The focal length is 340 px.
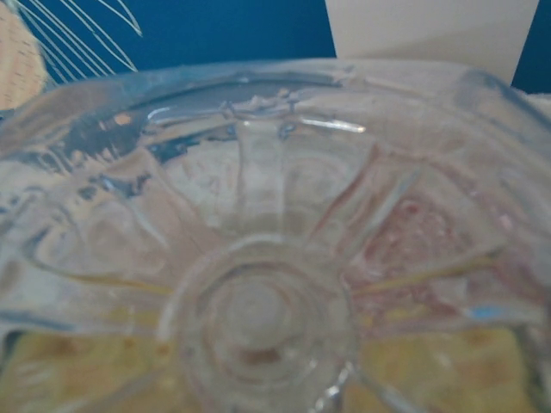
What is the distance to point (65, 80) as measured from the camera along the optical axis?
29.4 centimetres

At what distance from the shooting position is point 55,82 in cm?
29.7

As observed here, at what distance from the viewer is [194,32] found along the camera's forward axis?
24.2 cm

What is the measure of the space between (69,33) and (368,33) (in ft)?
0.719

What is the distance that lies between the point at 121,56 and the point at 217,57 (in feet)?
0.256

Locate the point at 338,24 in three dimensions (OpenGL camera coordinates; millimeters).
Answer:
(44, 123, -226)

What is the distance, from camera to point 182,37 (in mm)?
246

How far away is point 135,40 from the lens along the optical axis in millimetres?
252

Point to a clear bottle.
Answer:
[258,318]

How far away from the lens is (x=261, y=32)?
9.32 inches

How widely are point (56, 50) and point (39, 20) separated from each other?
2.5cm

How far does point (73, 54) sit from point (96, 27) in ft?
0.130

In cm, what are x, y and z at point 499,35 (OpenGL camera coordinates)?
(15.0, 11.4, -22.3)

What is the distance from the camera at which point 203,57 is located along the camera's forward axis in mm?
259

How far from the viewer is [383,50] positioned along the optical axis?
0.240 m
